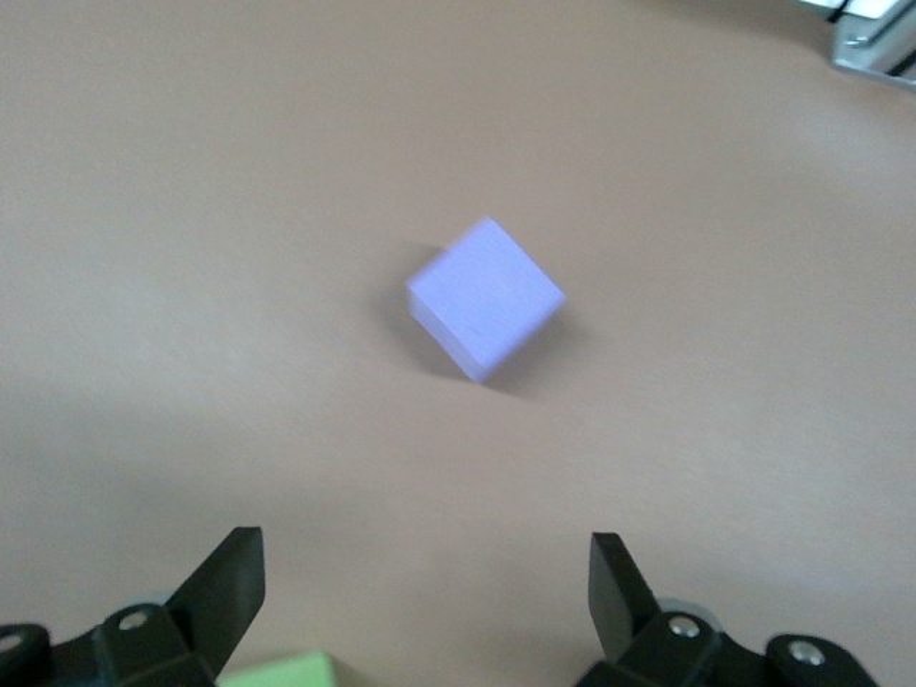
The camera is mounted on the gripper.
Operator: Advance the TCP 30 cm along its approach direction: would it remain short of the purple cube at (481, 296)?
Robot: no
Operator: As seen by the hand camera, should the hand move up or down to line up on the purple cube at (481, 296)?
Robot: up
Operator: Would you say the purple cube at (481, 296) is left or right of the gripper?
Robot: right
